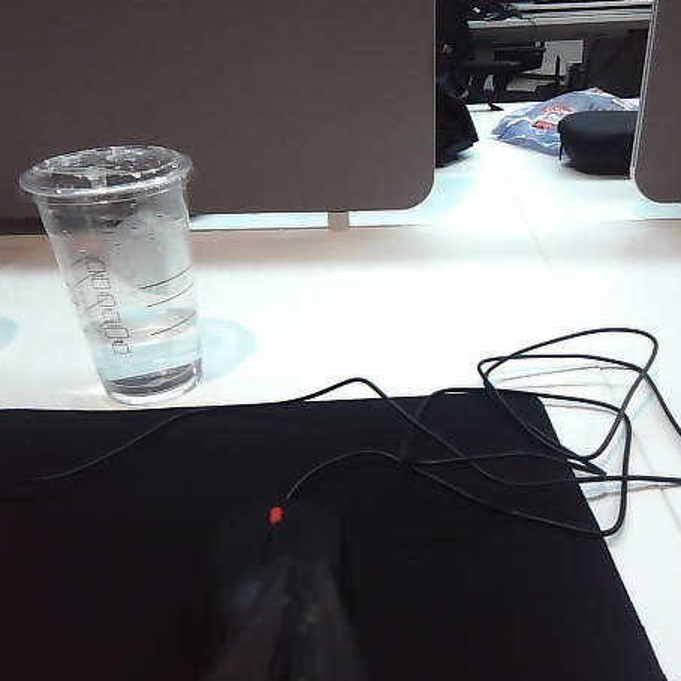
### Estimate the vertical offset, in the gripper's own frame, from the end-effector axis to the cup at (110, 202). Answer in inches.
It's 2.1 in down.

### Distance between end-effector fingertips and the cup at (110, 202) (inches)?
12.4 in, roughly.

